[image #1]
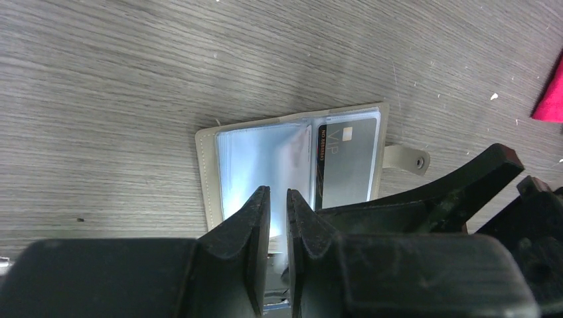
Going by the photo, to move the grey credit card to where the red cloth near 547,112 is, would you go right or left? right
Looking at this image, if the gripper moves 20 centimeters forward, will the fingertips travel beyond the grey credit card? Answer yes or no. yes
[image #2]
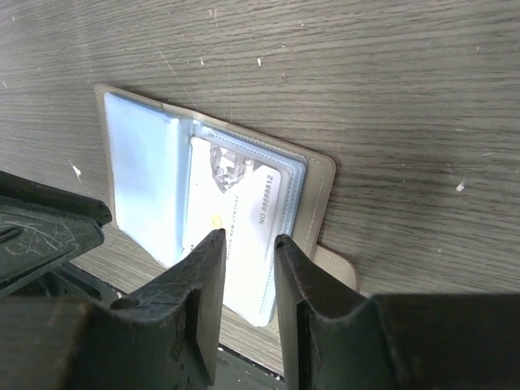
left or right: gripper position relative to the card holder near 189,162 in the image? right
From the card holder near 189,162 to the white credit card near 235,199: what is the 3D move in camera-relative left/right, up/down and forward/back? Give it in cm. right 2.5, down 2.0 and back 1.5
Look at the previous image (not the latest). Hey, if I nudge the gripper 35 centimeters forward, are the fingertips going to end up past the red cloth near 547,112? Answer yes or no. yes
